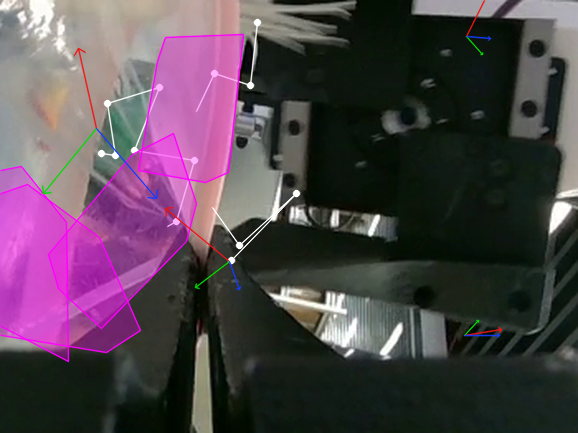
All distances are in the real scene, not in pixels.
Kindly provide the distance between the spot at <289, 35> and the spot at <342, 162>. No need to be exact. 5 centimetres
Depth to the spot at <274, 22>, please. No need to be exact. 22 centimetres
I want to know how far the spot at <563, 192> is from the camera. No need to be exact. 24 centimetres
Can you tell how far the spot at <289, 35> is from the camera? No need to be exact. 23 centimetres
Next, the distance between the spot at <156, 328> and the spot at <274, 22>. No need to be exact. 16 centimetres
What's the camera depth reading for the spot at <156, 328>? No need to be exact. 9 centimetres
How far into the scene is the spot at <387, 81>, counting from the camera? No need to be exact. 23 centimetres
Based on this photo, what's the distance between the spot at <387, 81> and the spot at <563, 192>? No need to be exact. 7 centimetres
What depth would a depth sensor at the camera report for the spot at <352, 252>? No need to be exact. 22 centimetres
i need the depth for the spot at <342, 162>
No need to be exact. 24 centimetres
